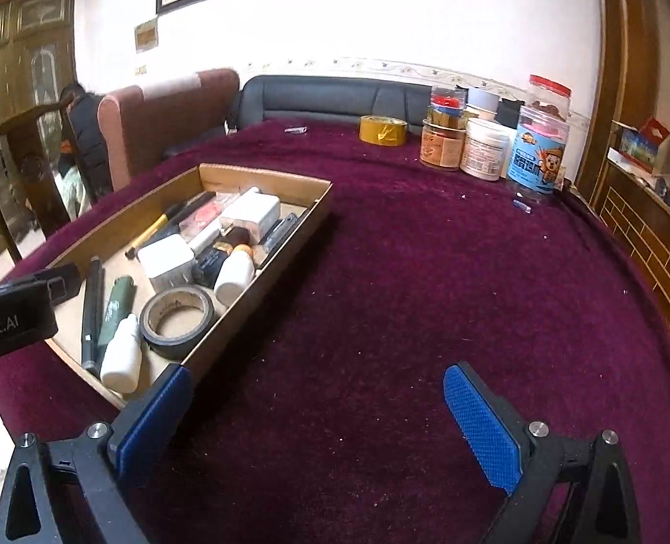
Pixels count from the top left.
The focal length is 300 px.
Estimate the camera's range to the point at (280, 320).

22.2cm

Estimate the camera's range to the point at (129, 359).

15.4cm

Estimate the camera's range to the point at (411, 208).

37.9cm

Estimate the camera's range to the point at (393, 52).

136.2cm

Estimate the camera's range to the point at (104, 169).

112.5cm

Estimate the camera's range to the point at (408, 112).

134.7cm

